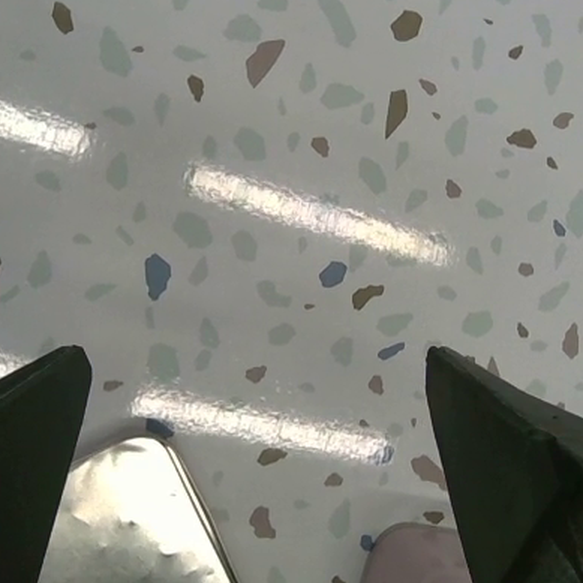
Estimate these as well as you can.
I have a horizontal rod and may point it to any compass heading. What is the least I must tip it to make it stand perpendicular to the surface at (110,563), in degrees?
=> 87
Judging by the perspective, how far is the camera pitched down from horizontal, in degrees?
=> 73
